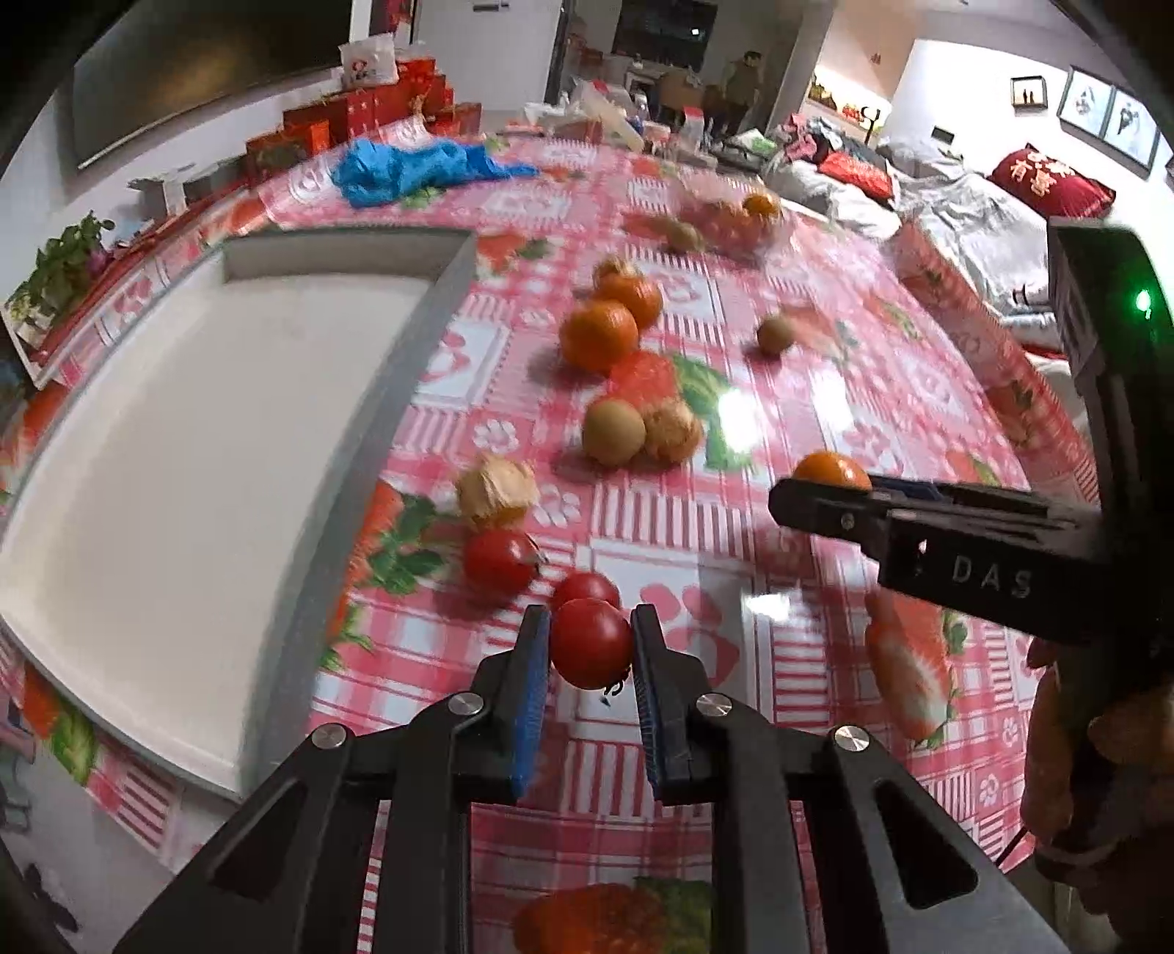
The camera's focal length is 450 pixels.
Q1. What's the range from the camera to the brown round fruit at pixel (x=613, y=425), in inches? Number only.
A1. 6.8

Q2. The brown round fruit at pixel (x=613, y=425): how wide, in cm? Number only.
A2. 2.5

